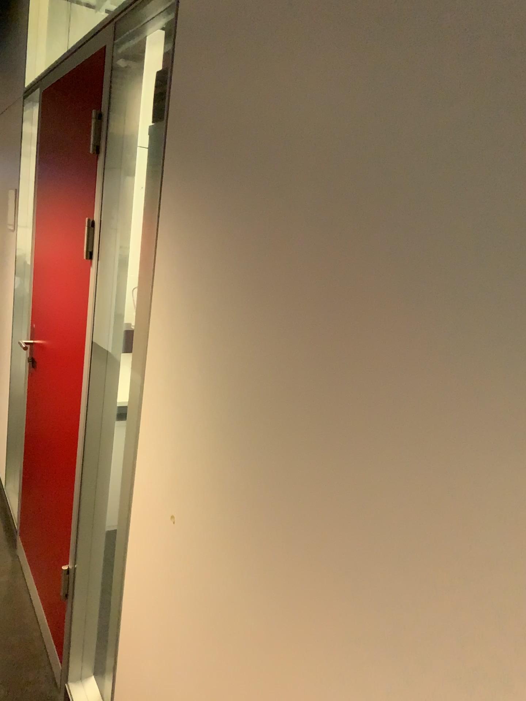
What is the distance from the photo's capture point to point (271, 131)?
0.88 metres

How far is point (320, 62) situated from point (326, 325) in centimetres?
35

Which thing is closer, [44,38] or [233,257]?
[233,257]

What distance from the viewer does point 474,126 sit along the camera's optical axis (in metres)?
0.56

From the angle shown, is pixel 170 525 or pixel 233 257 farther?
pixel 170 525

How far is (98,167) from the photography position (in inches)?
66.1

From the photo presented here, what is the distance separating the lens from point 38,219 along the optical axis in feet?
7.42

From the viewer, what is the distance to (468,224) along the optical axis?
56cm

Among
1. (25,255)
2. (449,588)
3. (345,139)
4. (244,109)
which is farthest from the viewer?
(25,255)

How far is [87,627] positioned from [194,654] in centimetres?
103

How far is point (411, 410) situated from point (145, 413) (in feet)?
2.73

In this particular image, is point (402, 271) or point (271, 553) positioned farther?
point (271, 553)

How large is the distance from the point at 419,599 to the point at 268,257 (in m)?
0.51

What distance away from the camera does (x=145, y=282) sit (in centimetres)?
165

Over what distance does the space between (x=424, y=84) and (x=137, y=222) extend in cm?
119

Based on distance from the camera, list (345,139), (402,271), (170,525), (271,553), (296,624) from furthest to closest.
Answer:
(170,525), (271,553), (296,624), (345,139), (402,271)

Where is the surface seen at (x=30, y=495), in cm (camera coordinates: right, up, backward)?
(-94, -62, -237)

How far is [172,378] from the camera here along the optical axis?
1191 mm

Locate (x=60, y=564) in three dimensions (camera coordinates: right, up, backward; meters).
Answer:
(-0.74, -0.81, -2.14)

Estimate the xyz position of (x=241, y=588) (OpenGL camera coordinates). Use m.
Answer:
(-0.03, -0.39, -0.94)

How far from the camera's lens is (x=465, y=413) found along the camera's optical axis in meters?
0.56

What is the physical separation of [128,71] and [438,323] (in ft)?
4.57

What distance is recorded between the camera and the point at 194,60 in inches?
45.2
